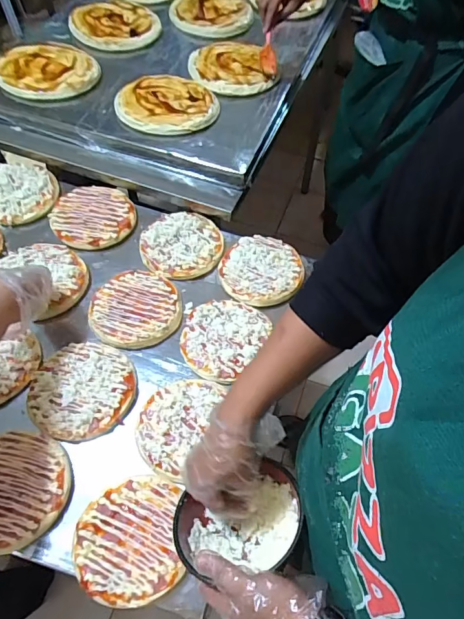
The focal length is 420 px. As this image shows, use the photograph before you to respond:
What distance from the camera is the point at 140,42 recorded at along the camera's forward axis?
1.086 metres

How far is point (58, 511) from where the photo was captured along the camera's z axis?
1.813ft

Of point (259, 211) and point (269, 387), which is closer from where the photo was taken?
point (269, 387)

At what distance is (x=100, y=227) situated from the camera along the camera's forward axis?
2.703 ft

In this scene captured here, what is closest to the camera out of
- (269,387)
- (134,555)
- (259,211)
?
(269,387)

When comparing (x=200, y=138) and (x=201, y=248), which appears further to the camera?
(x=200, y=138)

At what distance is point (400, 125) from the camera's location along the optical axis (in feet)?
3.207

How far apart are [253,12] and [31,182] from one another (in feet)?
2.463

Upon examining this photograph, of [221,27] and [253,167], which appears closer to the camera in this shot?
[253,167]

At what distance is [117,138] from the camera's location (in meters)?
0.889

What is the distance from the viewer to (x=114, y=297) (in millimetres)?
725

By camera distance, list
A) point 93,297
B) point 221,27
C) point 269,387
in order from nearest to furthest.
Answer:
point 269,387 → point 93,297 → point 221,27

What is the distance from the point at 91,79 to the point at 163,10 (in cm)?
36.5

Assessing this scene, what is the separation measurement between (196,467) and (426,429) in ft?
0.956

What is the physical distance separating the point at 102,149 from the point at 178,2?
559 millimetres

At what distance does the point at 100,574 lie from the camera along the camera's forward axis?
1.666ft

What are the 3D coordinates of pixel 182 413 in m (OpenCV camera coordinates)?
(-0.069, 0.153, 0.606)

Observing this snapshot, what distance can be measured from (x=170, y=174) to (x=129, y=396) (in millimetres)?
461

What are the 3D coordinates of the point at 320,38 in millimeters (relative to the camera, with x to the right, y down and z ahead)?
(245, -717, 1157)

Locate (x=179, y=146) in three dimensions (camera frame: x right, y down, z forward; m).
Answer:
(-0.097, -0.314, 0.866)

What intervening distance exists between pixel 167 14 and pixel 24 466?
3.674 feet

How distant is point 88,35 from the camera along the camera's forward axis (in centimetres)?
107.5

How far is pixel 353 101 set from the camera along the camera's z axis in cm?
103.3
